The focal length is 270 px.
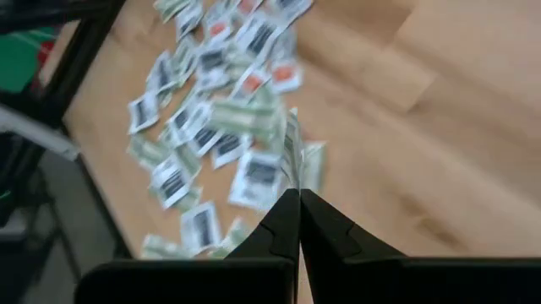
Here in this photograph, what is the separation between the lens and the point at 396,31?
0.759ft

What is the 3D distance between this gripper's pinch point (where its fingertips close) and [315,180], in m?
0.137

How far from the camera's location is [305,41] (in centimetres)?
27.5

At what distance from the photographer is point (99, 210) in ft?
1.335

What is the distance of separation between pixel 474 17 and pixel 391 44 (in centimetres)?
5.9

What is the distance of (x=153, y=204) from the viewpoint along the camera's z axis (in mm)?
348

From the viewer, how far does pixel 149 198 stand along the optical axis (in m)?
0.354

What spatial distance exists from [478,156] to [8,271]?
10.018ft

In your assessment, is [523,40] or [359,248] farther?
[523,40]

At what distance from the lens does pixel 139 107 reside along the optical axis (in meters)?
0.394

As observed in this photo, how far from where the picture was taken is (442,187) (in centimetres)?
19.6

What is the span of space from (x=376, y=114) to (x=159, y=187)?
0.865 ft

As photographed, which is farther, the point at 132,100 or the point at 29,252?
the point at 29,252

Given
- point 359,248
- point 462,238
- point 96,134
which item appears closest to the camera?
point 359,248

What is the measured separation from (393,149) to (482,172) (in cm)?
6.0

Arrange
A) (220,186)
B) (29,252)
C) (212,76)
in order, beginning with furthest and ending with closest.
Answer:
(29,252) > (212,76) > (220,186)

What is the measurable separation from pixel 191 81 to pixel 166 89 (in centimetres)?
4.5

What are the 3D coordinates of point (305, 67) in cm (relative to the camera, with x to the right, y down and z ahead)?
(3.1, -8.3, 27.0)

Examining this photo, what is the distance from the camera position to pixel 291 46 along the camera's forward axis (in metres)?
0.282

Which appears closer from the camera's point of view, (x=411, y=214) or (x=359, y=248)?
(x=359, y=248)

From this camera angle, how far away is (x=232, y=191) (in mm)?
285

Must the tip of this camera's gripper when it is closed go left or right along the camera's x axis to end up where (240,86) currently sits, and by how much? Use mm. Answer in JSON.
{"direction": "left", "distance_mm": 48}

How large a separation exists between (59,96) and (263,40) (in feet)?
1.435

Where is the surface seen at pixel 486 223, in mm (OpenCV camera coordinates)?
(142, 48, 180)

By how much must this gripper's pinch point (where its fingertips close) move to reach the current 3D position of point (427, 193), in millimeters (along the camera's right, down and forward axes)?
(102, 13, 91)

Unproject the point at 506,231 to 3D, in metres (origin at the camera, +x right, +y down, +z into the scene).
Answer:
(0.150, 0.052, 0.175)

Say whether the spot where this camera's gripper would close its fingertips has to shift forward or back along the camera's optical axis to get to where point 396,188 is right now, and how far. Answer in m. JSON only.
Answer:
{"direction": "forward", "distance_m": 0.102}
